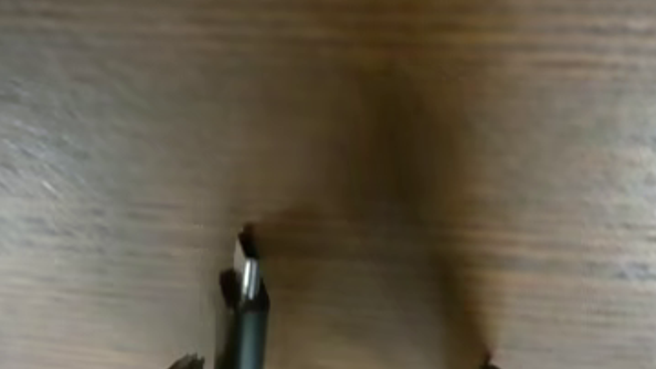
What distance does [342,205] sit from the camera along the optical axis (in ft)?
0.272

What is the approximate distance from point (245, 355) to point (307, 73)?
50mm

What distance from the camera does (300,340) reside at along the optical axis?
0.325 ft

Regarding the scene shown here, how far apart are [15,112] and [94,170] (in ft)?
0.042

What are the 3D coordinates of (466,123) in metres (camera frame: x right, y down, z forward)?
(0.017, -0.008, 0.073)

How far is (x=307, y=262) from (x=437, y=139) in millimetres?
28

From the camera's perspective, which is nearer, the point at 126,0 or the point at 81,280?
the point at 126,0

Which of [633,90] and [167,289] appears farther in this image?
[167,289]

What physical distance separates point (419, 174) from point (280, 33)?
0.026 metres

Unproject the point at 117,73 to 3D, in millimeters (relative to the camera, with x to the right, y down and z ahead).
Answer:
(-27, -14, 77)

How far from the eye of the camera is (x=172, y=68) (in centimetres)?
7.5

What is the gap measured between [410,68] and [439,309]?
4.0 centimetres

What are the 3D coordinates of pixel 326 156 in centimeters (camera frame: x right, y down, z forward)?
(0.0, -0.4, 7.9)

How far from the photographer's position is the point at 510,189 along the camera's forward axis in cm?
7.8

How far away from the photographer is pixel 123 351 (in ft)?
0.352

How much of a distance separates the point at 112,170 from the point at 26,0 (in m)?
0.025

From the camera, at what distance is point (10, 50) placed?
0.077 meters

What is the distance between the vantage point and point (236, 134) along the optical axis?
0.259ft

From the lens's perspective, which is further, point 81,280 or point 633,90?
point 81,280

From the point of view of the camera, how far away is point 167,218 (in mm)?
89

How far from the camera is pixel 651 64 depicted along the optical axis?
0.218 feet
